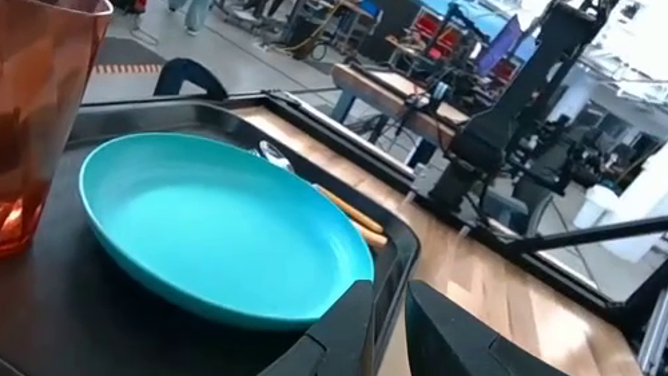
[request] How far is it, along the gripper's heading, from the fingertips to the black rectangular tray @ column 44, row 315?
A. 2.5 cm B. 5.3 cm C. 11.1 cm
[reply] C
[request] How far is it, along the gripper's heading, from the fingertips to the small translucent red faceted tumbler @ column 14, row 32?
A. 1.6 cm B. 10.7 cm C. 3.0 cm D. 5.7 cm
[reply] B
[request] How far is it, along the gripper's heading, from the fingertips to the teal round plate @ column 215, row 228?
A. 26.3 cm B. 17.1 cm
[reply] A
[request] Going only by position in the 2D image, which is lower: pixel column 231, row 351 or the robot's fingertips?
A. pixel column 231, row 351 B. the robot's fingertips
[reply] A
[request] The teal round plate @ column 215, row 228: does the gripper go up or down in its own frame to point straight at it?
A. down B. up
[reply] A
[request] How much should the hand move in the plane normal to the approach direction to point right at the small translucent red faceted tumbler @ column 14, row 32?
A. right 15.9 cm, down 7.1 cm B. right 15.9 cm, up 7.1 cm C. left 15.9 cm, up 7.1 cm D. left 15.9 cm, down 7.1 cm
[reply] C
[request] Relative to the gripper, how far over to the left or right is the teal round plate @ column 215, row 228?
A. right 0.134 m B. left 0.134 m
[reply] B
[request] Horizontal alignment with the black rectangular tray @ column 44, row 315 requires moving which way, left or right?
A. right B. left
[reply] B
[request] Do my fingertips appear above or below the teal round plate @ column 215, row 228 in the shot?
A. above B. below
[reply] B
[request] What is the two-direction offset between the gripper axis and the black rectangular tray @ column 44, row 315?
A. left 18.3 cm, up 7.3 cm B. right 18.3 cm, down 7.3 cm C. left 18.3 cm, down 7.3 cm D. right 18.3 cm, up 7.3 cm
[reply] C
